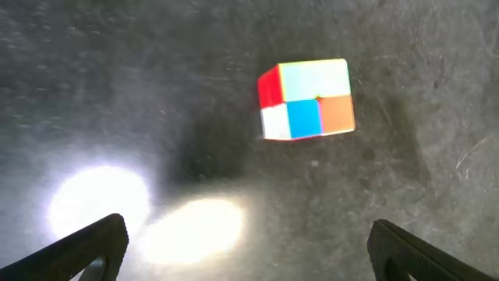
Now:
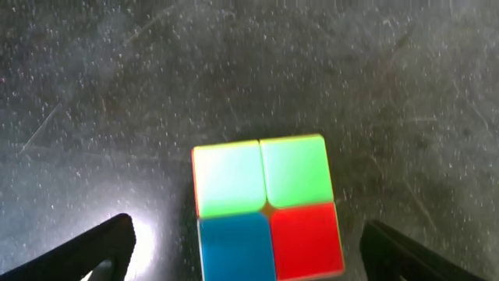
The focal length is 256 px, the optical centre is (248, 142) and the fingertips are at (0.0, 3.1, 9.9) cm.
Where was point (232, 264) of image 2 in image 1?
[302, 124]
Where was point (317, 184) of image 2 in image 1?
[342, 85]
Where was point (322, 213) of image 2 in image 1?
[344, 100]
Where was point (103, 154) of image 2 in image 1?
[190, 76]
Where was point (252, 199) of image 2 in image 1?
[311, 92]
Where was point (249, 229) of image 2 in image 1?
[309, 107]
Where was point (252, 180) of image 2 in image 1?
[311, 82]
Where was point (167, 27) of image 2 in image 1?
out of view
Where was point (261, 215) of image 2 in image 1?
[315, 100]
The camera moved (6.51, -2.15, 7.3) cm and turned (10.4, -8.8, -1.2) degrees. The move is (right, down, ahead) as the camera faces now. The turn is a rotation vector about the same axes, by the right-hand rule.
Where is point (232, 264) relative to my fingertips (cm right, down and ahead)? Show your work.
Same point in image 1: (302, 124)
Lens distortion: small
Corrected for the turn = (302, 124) rotated by (-10.4, 8.8, 1.2) degrees = (345, 173)
Parallax in x = 345 - 232 = 113 px
Pixels from centre = 345 - 248 = 97 px
Depth = (focal length * move right - pixels from centre * move ahead) / parallax = (256 * 6.51 - 97 * 7.3) / 113 = (1666.56 - 708.1) / 113 = 958.46 / 113 = 8.5 cm
Right of the camera = (x - centre x) * depth / focal length = (232 - 248) * 8.5 / 256 = -0.5 cm
Down from the camera = (y - centre y) * depth / focal length = (264 - 142) * 8.5 / 256 = 4.1 cm
Offset = (right, down, depth) - fingertips = (-0.5, 4.1, 8.5) - (0.0, 3.1, 9.9) = (-0.5, 1.0, -1.4) cm
Between the fingers? yes
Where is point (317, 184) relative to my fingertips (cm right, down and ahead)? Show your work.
Same point in image 1: (342, 85)
Lens distortion: small
Corrected for the turn = (342, 85) rotated by (-10.4, 8.8, 1.2) degrees = (388, 133)
Parallax in x = 388 - 317 = 71 px
Pixels from centre = 388 - 248 = 140 px
Depth = (focal length * move right - pixels from centre * move ahead) / parallax = (256 * 6.51 - 140 * 7.3) / 71 = (1666.56 - 1022) / 71 = 644.56 / 71 = 9.1 cm
Right of the camera = (x - centre x) * depth / focal length = (317 - 248) * 9.1 / 256 = 2.5 cm
Down from the camera = (y - centre y) * depth / focal length = (184 - 142) * 9.1 / 256 = 1.5 cm
Offset = (right, down, depth) - fingertips = (2.5, 1.5, 9.1) - (0.0, 3.1, 9.9) = (2.5, -1.6, -0.8) cm
Between the fingers? maybe
